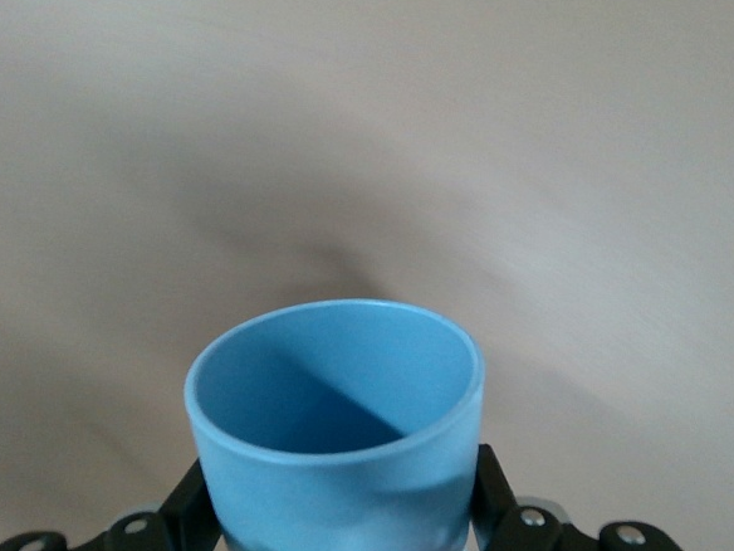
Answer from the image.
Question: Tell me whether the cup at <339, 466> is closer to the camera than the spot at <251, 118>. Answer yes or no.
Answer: Yes.

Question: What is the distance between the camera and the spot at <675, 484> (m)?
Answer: 0.227 meters.

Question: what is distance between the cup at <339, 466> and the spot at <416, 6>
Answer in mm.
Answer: 204 millimeters.

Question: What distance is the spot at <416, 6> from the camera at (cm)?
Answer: 22.0 centimeters.

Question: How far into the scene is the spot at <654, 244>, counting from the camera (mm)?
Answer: 217 millimeters.

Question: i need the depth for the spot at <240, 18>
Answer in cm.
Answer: 23.0 centimeters.

